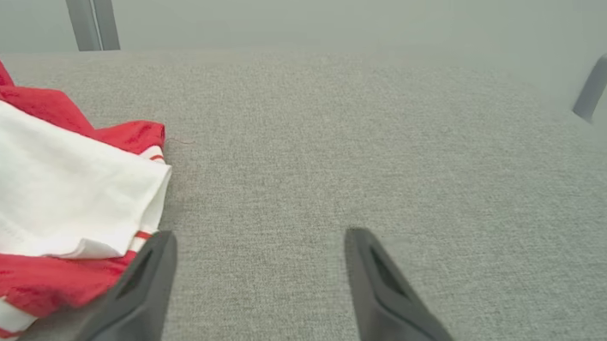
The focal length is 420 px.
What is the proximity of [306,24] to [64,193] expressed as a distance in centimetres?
66.9

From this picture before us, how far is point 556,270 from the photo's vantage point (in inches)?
9.07

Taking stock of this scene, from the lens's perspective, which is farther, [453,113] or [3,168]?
[453,113]

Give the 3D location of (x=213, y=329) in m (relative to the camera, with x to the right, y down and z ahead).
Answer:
(-0.039, 0.070, 0.176)

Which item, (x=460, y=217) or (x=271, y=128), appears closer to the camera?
(x=460, y=217)

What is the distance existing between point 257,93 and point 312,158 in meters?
0.099

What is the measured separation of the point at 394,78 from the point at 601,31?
725 millimetres

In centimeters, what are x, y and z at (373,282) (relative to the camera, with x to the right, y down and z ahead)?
(1.4, 2.3, 8.7)

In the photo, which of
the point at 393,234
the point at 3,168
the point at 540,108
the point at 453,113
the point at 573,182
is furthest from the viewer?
the point at 540,108

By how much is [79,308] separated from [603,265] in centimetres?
26.7

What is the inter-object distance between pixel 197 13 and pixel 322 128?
52.1 cm

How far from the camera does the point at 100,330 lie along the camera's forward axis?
0.230 ft

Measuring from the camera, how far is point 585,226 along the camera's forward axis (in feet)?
0.859

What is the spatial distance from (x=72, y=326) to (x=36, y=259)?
0.035 meters

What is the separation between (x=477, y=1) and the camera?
0.819 m

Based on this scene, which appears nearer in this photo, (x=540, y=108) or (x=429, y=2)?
(x=540, y=108)

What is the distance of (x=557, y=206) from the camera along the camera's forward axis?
27.3cm

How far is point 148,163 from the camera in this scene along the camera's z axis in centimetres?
20.4

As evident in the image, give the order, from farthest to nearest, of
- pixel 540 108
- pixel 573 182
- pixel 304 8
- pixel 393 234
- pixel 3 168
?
1. pixel 304 8
2. pixel 540 108
3. pixel 573 182
4. pixel 393 234
5. pixel 3 168

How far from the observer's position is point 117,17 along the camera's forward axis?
70.9 cm

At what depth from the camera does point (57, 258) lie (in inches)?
6.37

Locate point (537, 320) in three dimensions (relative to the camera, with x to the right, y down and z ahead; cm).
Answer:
(10.8, 7.0, 20.4)

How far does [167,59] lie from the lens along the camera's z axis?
1.346ft
